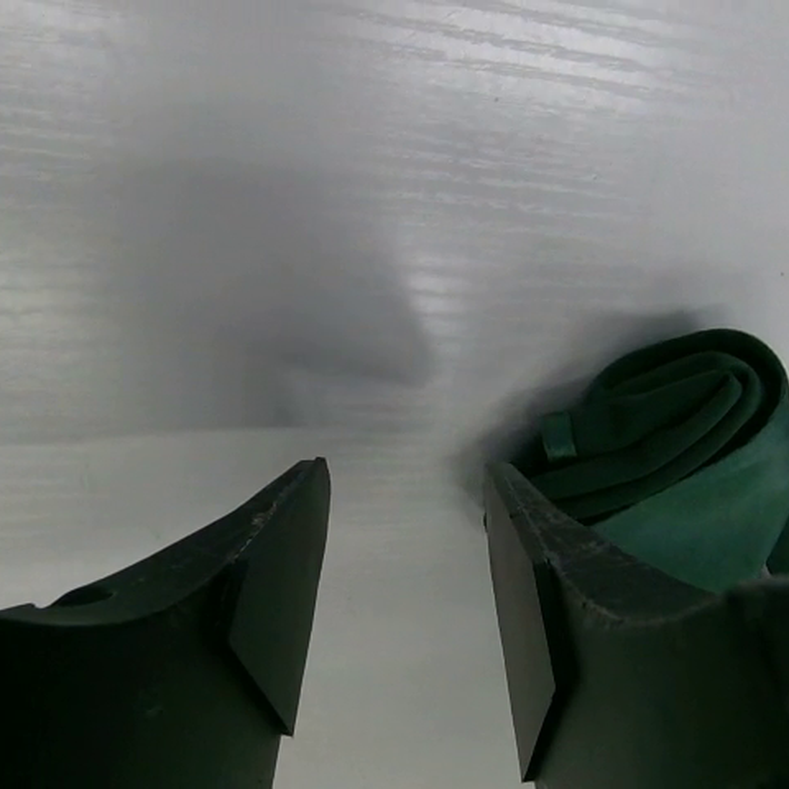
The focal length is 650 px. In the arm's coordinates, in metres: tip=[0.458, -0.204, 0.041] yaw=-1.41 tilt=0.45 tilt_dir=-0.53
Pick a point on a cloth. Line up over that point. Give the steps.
Cloth: pixel (676, 459)
Spot straight below the gripper: (380, 419)
Error right in the picture ≈ 0.066 m
Error up in the picture ≈ -0.004 m
Picture right, in the arm's axes = (cos(yaw), sin(yaw)) = (cos(-1.41), sin(-1.41)) = (0.160, -0.987)
Picture up, in the arm's axes = (-sin(yaw), cos(yaw)) = (0.987, 0.160)
Move = error right * picture right + error up * picture up = 0.066 * (0.160, -0.987) + (-0.004) * (0.987, 0.160) = (0.007, -0.066) m
Target = tip + move = (0.458, -0.204) + (0.007, -0.066) = (0.465, -0.270) m
Distance to move = sqrt(0.007^2 + (-0.066)^2) = 0.066 m
Lined up before moving (within 0.02 m)? 0.066 >= 0.02, so no
